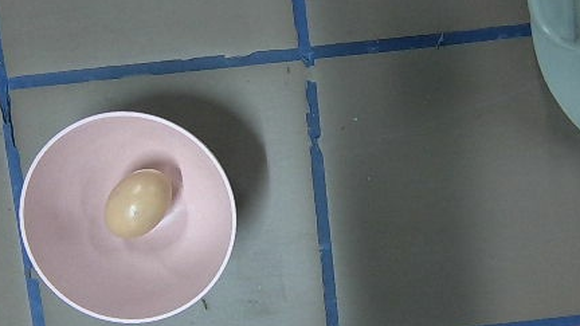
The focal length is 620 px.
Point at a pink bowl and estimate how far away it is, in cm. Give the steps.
Location: (144, 279)
Edge pixels: (20, 199), (233, 235)
Size in pixels = √((233 − 20)² + (235 − 199)²) = 216 px
True size ≈ 14.7 cm
Distance = focal length × true size ÷ size in pixels = 620 × 14.7 ÷ 216 = 42.2 cm
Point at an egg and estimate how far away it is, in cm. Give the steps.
Location: (140, 199)
Edge pixels: (110, 231), (166, 175)
Size in pixels = √((166 − 110)² + (231 − 175)²) = 79 px
True size ≈ 5.8 cm
Distance = focal length × true size ÷ size in pixels = 620 × 5.8 ÷ 79 = 45.5 cm
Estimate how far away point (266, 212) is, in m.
0.497
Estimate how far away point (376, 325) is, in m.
0.507
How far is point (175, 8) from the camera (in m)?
0.478
